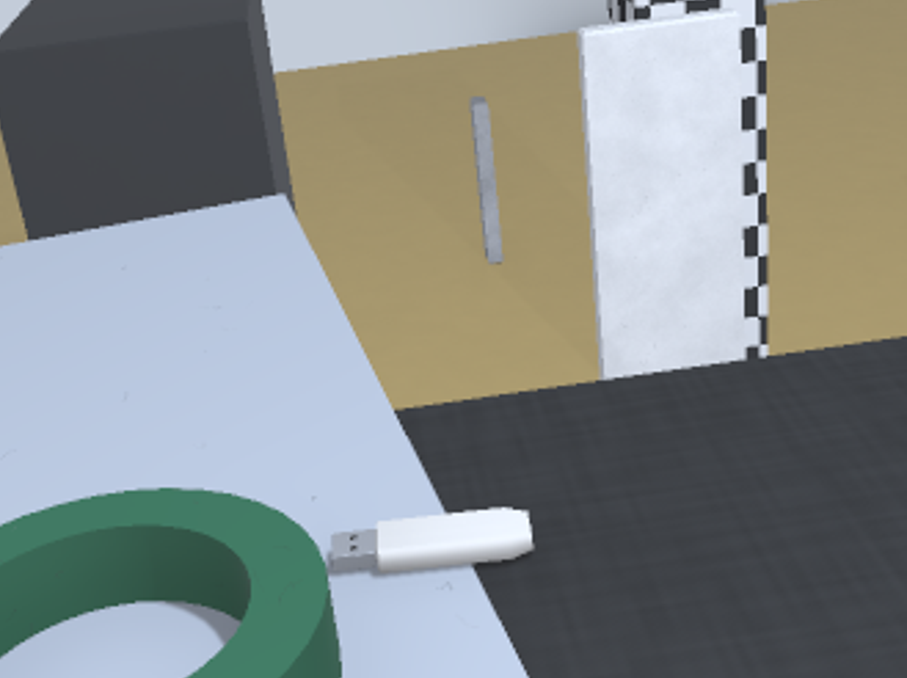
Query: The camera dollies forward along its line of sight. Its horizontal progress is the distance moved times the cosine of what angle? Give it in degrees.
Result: 25°.
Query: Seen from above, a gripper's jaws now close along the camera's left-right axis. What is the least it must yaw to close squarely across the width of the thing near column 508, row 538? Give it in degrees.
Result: 90°.
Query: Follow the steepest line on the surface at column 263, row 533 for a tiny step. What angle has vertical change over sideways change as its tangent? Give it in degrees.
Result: 0°.
